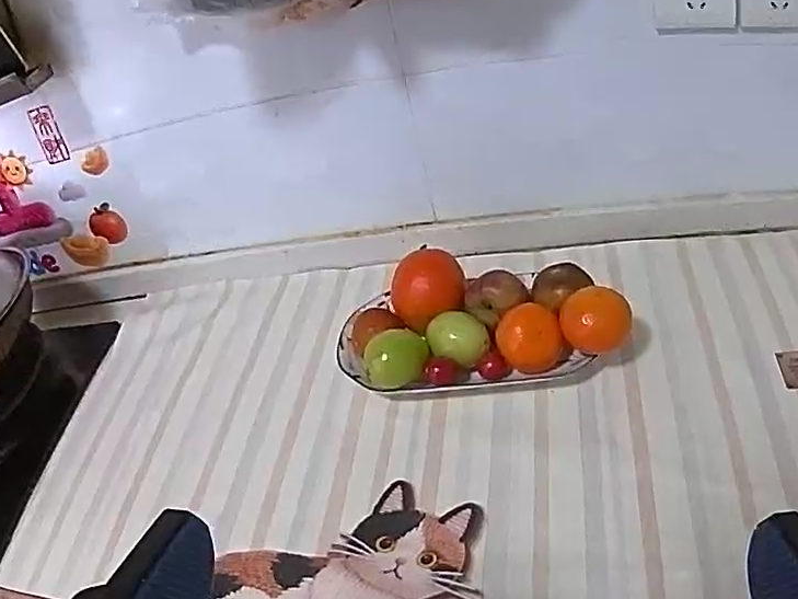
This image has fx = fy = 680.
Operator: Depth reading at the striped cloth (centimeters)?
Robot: 53.9 centimeters
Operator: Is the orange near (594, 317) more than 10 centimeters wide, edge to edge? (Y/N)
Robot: N
